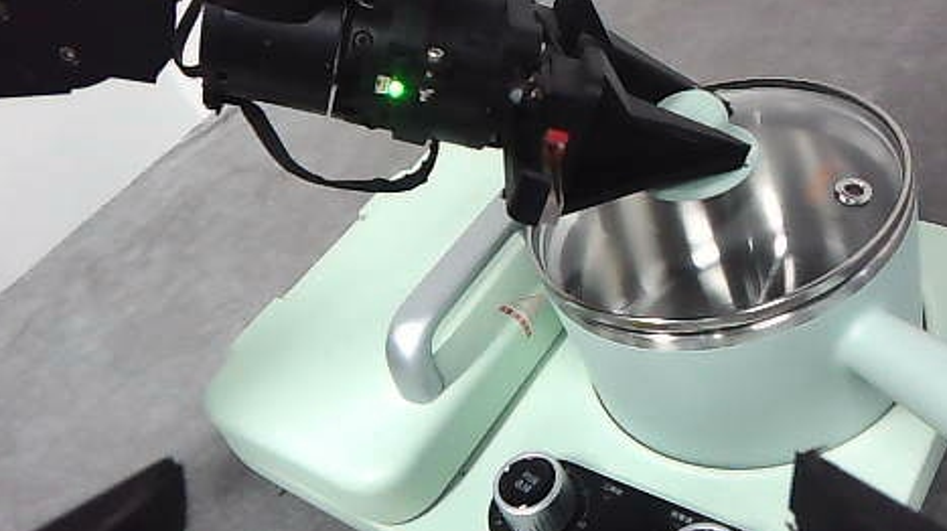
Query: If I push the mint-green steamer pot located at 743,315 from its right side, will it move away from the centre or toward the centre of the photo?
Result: toward the centre
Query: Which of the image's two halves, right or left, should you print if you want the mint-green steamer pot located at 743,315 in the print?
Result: right
